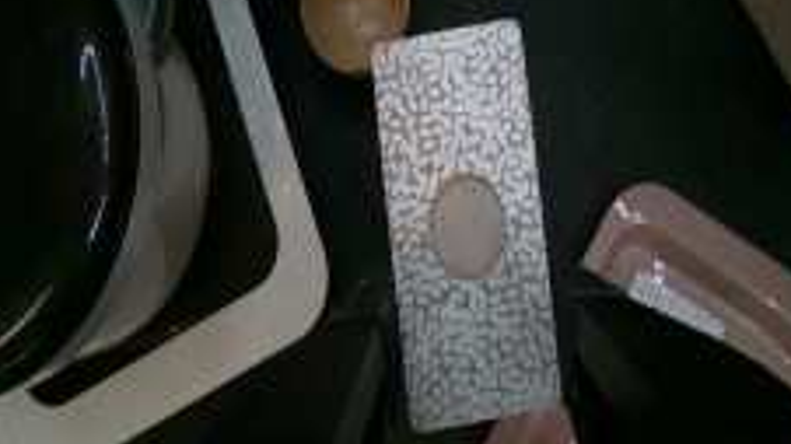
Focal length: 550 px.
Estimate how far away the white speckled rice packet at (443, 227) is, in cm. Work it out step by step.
True span ≈ 3.3 cm
Endpoints: (388, 234), (541, 216)
Span in the image = √((541 - 388)² + (234 - 216)²) = 154 px
Distance from the camera = focal length · true span / span in the image = 550 · 3.3 / 154 = 11.8 cm
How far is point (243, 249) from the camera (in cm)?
22.2
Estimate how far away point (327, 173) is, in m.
0.237
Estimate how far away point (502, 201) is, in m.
0.117
